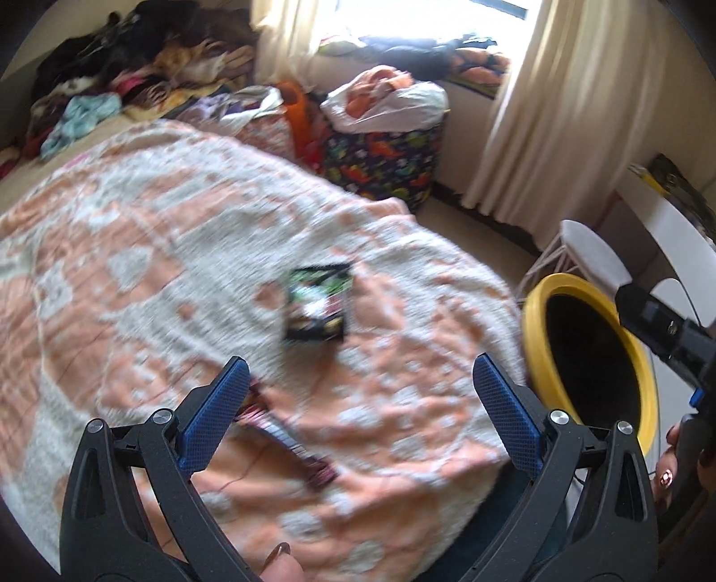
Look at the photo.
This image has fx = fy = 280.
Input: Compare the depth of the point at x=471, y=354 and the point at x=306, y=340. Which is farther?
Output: The point at x=471, y=354.
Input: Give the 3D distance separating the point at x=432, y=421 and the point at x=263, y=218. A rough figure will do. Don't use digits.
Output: Nine inches.
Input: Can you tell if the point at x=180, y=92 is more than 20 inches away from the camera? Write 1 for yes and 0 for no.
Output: 1
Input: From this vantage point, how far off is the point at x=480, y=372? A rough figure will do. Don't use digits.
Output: Four inches.
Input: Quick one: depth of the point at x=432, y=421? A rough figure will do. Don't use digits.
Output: Seven inches.
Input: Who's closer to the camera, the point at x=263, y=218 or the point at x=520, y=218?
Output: The point at x=263, y=218.
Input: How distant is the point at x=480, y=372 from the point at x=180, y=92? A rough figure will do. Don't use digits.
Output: Sixty-six inches.
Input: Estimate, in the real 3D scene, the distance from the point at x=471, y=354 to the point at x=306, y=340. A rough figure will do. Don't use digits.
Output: Six inches.
